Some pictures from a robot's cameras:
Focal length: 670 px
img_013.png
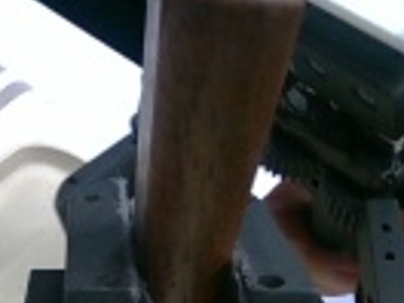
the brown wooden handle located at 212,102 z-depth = 3 inches
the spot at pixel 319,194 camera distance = 9 inches
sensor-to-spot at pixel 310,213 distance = 10 inches
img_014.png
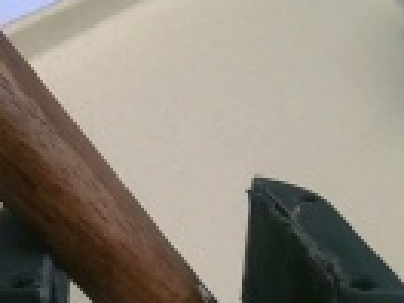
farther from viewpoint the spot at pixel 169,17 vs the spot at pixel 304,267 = the spot at pixel 169,17
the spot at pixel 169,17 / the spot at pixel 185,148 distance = 2 inches
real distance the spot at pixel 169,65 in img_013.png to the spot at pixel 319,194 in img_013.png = 7 inches
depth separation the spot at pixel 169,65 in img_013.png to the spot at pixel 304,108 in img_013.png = 6 inches
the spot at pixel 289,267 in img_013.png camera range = 3 inches
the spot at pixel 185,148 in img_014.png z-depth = 8 inches
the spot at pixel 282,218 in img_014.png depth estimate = 4 inches
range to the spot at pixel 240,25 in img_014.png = 10 inches
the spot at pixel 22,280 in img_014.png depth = 3 inches
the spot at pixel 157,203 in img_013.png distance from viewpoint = 3 inches
